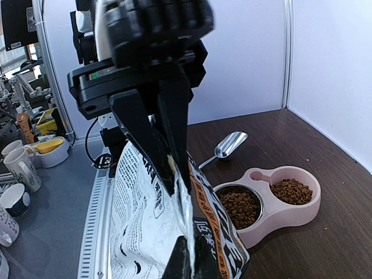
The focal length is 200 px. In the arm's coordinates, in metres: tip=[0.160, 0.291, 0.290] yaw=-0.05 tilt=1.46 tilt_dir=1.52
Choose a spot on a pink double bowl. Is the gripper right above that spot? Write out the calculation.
Pink double bowl: at (302, 211)
Going straight down, the gripper lands at: (192, 243)
Error right in the picture ≈ 0.220 m
Error up in the picture ≈ 0.173 m
Picture right, in the arm's axes = (cos(yaw), sin(yaw)) = (cos(-0.05), sin(-0.05)) = (0.999, -0.050)
Picture up, in the arm's axes = (-sin(yaw), cos(yaw)) = (0.050, 0.999)
Move = error right × picture right + error up × picture up = 0.220 × (0.999, -0.050) + 0.173 × (0.050, 0.999) = (0.228, 0.162) m
New position = tip + move = (0.160, 0.291) + (0.228, 0.162) = (0.388, 0.453) m
Length of the move = √(0.228² + 0.162²) = 0.280 m
Lined up (within 0.02 m)? 0.280 ≥ 0.02, so no
